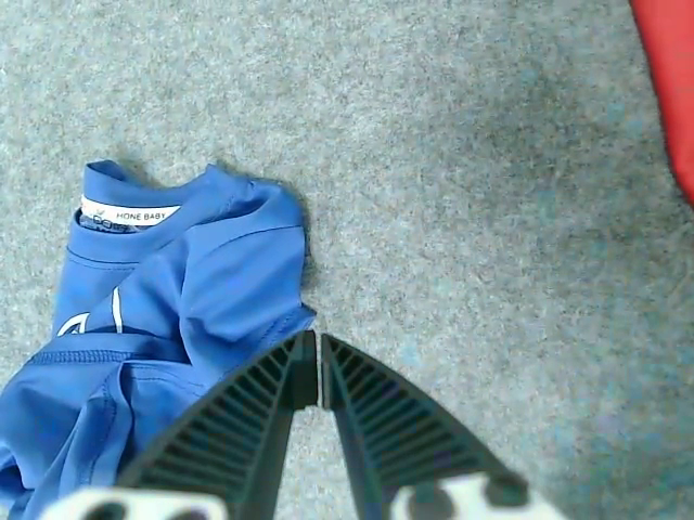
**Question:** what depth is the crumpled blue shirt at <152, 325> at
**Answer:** 11.1 in

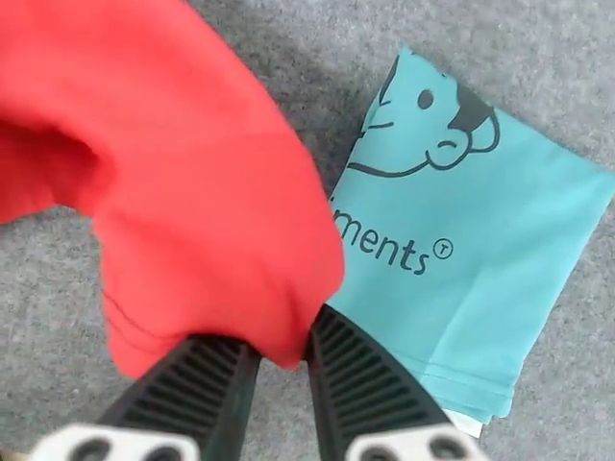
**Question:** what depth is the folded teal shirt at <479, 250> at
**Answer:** 9.7 in

